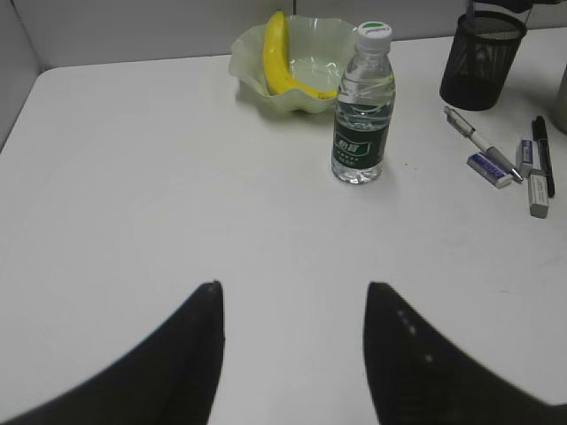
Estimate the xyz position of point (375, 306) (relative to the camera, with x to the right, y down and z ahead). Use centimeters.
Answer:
(2.2, 2.7, 10.5)

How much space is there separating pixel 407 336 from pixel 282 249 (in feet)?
1.139

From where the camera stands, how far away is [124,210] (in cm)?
47.2

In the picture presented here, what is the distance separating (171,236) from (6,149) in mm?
268

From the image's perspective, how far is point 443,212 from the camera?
1.521 feet

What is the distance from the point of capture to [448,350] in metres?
0.084

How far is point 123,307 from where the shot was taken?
1.281ft

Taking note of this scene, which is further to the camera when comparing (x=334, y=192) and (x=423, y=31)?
(x=423, y=31)

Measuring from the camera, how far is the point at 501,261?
0.420m

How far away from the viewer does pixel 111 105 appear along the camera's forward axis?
0.608 metres

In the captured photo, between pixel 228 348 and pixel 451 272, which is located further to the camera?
pixel 451 272

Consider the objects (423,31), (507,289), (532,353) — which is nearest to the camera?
(532,353)

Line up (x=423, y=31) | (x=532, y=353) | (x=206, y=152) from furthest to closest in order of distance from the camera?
(x=423, y=31), (x=206, y=152), (x=532, y=353)

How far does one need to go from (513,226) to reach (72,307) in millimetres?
433

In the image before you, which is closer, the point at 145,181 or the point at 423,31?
the point at 145,181

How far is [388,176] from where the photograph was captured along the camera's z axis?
50.3 centimetres

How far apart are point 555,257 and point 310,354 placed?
258 millimetres

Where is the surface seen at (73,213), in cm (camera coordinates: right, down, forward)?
(-22.5, 2.0, 46.9)

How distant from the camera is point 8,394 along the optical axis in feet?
1.114

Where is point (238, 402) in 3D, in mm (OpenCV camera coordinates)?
(-34, 157, 333)

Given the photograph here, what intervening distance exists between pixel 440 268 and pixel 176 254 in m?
0.255

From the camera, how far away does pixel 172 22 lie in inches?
25.74

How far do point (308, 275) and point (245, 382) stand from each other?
0.111 metres
